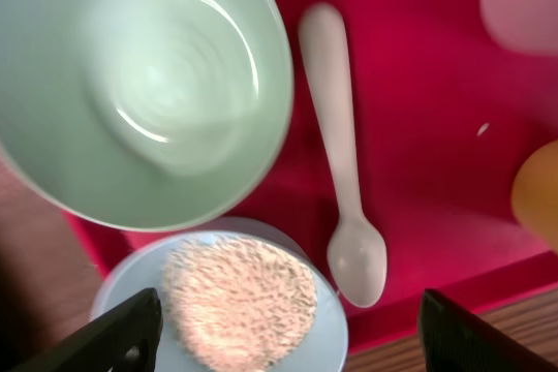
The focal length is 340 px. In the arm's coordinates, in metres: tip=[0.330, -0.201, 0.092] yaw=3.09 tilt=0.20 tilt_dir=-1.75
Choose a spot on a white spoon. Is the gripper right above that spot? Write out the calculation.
White spoon: at (358, 248)
Going straight down, the gripper lands at: (287, 205)
Gap right in the image ≈ 0.039 m
Gap up in the image ≈ -0.022 m
Image right, in the arm's axes = (cos(yaw), sin(yaw)) = (cos(3.09), sin(3.09)) = (-0.999, 0.052)
Image up, in the arm's axes = (-sin(yaw), cos(yaw)) = (-0.052, -0.999)
Move = gap right · image right + gap up · image up = 0.039 · (-0.999, 0.052) + (-0.022) · (-0.052, -0.999) = (-0.038, 0.024) m
Goal = tip + move = (0.330, -0.201) + (-0.038, 0.024) = (0.292, -0.177) m
Distance to move = √((-0.038)² + 0.024²) = 0.045 m
Lined up (within 0.02 m)? 0.045 ≥ 0.02, so no
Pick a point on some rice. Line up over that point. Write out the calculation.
Rice: at (238, 285)
Going straight down, the gripper lands at: (287, 205)
Gap right in the image ≈ -0.027 m
Gap up in the image ≈ -0.042 m
Image right, in the arm's axes = (cos(yaw), sin(yaw)) = (cos(3.09), sin(3.09)) = (-0.999, 0.052)
Image up, in the arm's axes = (-sin(yaw), cos(yaw)) = (-0.052, -0.999)
Move = gap right · image right + gap up · image up = -0.027 · (-0.999, 0.052) + (-0.042) · (-0.052, -0.999) = (0.029, 0.041) m
Goal = tip + move = (0.330, -0.201) + (0.029, 0.041) = (0.359, -0.160) m
Distance to move = √(0.029² + 0.041²) = 0.050 m
Lined up before the move (within 0.02 m)? 0.050 ≥ 0.02, so no
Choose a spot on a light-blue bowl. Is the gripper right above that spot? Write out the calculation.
Light-blue bowl: at (318, 355)
Going straight down, the gripper lands at: (287, 205)
Gap right in the image ≈ 0.017 m
Gap up in the image ≈ -0.074 m
Image right, in the arm's axes = (cos(yaw), sin(yaw)) = (cos(3.09), sin(3.09)) = (-0.999, 0.052)
Image up, in the arm's axes = (-sin(yaw), cos(yaw)) = (-0.052, -0.999)
Move = gap right · image right + gap up · image up = 0.017 · (-0.999, 0.052) + (-0.074) · (-0.052, -0.999) = (-0.013, 0.075) m
Goal = tip + move = (0.330, -0.201) + (-0.013, 0.075) = (0.317, -0.126) m
Distance to move = √((-0.013)² + 0.075²) = 0.076 m
Lined up (within 0.02 m)? 0.076 ≥ 0.02, so no
